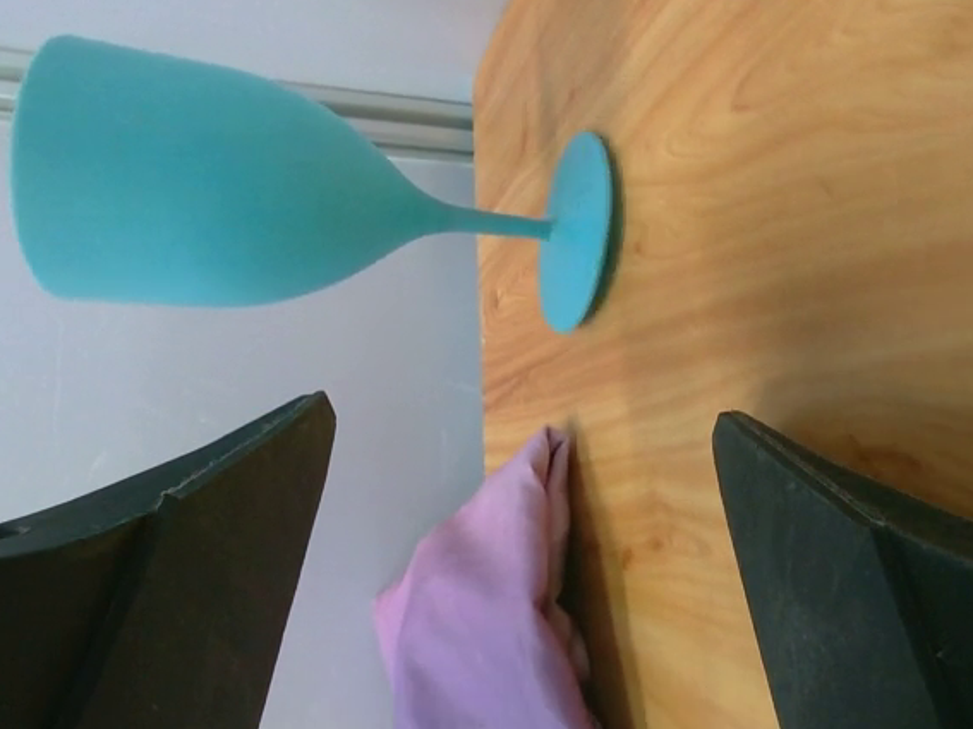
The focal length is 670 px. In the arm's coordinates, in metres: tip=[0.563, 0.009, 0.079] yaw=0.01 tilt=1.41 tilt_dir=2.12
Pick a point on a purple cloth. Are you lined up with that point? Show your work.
Purple cloth: at (484, 657)
Where the gripper would land if lowered straight down: (724, 418)
Gap right in the image ≈ -0.093 m
Gap up in the image ≈ -0.082 m
Image right, in the arm's axes = (cos(yaw), sin(yaw)) = (cos(0.01), sin(0.01)) = (1.000, 0.010)
Image up, in the arm's axes = (-sin(yaw), cos(yaw)) = (-0.010, 1.000)
Move = gap right * image right + gap up * image up = -0.093 * (1.000, 0.010) + (-0.082) * (-0.010, 1.000) = (-0.092, -0.083) m
Target = tip + move = (0.563, 0.009) + (-0.092, -0.083) = (0.471, -0.074) m
Length of the move = sqrt((-0.092)^2 + (-0.083)^2) = 0.124 m
Lined up (within 0.02 m)? 0.124 >= 0.02, so no
